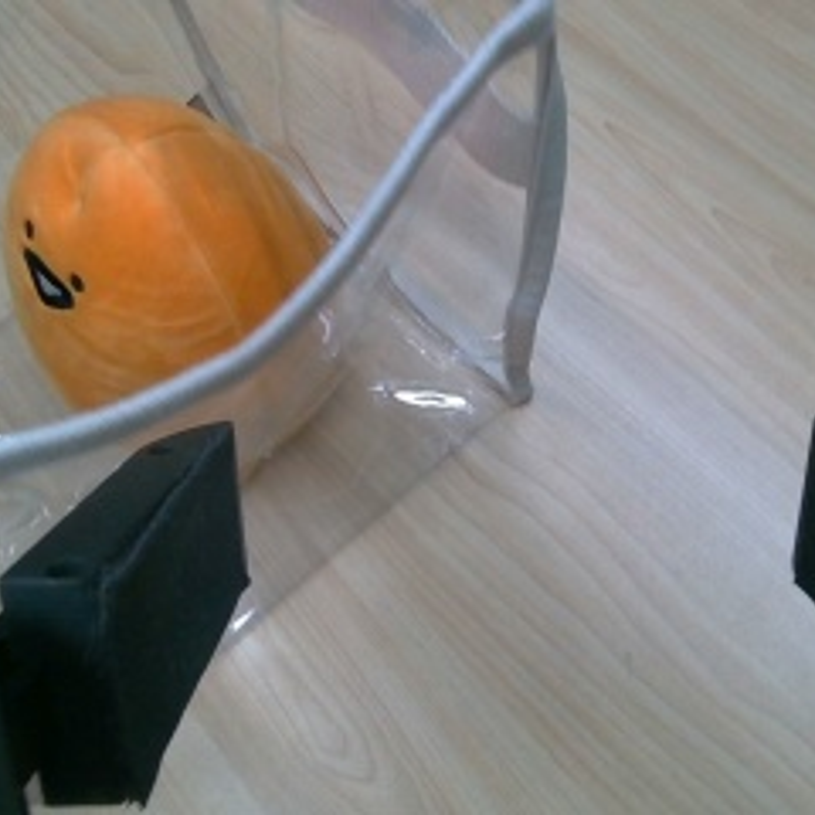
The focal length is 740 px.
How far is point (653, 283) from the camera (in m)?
0.359
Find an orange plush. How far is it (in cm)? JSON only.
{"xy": [164, 229], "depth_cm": 22.4}
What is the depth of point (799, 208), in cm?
37.6
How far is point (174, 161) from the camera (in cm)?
22.9
